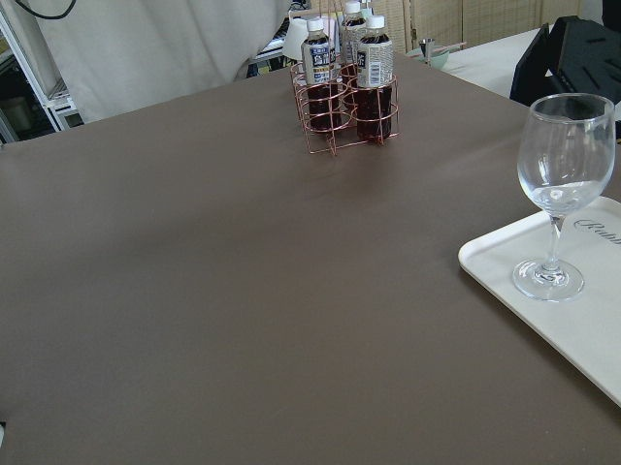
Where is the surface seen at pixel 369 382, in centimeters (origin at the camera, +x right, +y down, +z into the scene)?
(5.5, 14.5, 43.1)

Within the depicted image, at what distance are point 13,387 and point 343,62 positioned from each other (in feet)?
2.48

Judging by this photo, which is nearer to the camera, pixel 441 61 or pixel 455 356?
pixel 455 356

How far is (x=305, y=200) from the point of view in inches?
28.69

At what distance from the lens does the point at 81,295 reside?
63.5cm

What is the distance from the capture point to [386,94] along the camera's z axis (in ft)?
2.60

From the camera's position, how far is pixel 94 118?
191.1 centimetres

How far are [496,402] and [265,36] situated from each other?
1.84 m

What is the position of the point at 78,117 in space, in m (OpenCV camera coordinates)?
(-1.026, -0.499, 1.968)

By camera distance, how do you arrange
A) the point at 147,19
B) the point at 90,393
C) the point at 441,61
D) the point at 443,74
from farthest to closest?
1. the point at 147,19
2. the point at 441,61
3. the point at 443,74
4. the point at 90,393

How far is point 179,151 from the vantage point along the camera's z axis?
101.0 cm

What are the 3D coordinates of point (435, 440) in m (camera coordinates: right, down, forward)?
(0.103, 0.174, 0.372)

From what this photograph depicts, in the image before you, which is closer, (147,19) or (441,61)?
(441,61)

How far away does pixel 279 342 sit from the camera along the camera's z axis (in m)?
0.49

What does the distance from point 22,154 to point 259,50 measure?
106.4 centimetres

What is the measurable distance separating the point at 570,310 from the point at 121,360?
48.8 cm

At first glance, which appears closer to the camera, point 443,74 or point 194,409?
point 194,409

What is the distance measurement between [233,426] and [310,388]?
0.08 meters

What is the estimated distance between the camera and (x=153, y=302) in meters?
0.59

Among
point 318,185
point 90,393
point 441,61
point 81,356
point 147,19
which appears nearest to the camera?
point 90,393

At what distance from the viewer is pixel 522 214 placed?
1.938 feet

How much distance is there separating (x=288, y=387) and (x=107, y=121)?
115.2 cm

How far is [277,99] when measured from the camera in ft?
3.86
